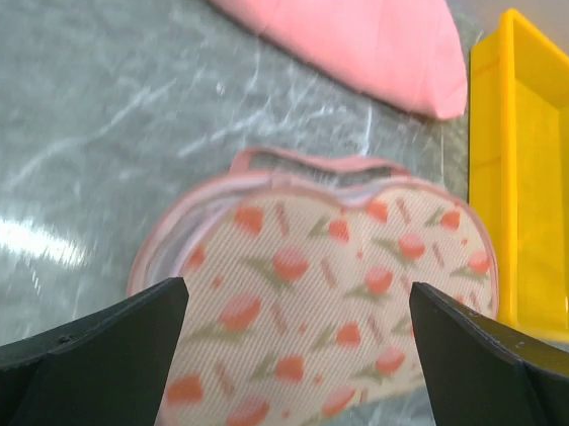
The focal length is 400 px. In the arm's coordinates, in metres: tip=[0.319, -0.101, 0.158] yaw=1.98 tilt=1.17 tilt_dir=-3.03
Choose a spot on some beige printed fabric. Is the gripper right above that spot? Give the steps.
Beige printed fabric: pixel (297, 335)
Where the gripper would land: (209, 299)
Error right in the picture ≈ 0.067 m
Error up in the picture ≈ -0.021 m
Picture right, in the arm's axes = (cos(yaw), sin(yaw)) = (cos(1.98), sin(1.98)) = (-0.398, 0.917)
Picture up, in the arm's axes = (-sin(yaw), cos(yaw)) = (-0.917, -0.398)
Move = error right × picture right + error up × picture up = 0.067 × (-0.398, 0.917) + (-0.021) × (-0.917, -0.398) = (-0.007, 0.070) m
Target = tip + move = (0.319, -0.101) + (-0.007, 0.070) = (0.312, -0.031) m
Distance to move = √((-0.007)² + 0.070²) = 0.070 m
Lined up (within 0.02 m)? 0.070 ≥ 0.02, so no
